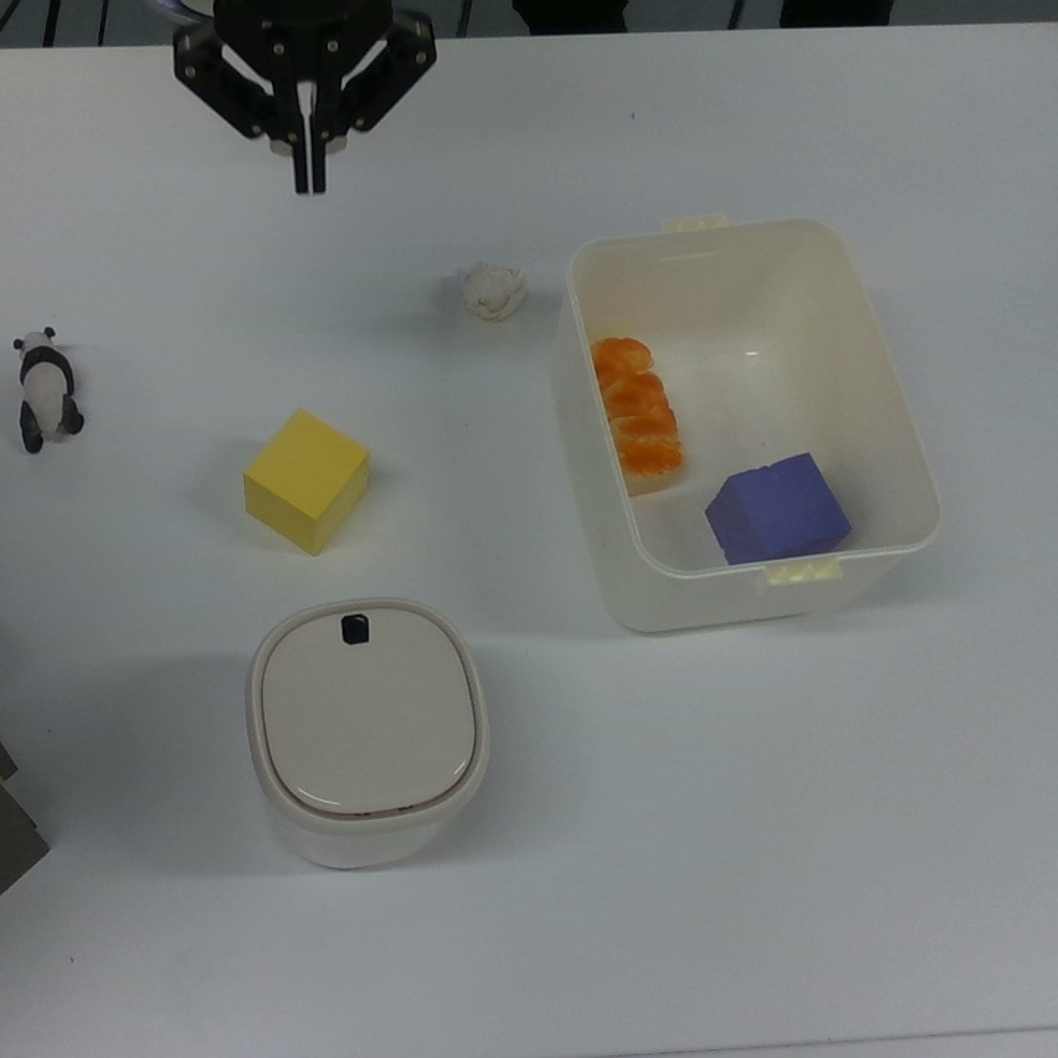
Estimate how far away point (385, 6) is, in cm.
60.8
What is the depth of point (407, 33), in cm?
62.6
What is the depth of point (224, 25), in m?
0.608
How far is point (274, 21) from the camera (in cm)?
57.8
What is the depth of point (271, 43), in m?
0.609
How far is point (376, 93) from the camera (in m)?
0.646
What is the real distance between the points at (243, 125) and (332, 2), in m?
0.102
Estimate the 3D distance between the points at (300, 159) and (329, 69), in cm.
6.5
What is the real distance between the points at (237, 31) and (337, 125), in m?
0.075
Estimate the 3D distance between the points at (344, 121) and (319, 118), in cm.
1.6
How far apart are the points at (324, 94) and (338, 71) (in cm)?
1.6
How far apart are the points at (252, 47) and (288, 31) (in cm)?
1.9
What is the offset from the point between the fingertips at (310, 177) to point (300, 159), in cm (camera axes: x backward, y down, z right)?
2.7, -0.2, -0.5
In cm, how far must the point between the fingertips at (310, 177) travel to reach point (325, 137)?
4.2
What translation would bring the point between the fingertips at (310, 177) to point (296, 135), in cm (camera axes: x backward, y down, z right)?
4.3, -0.9, -0.6
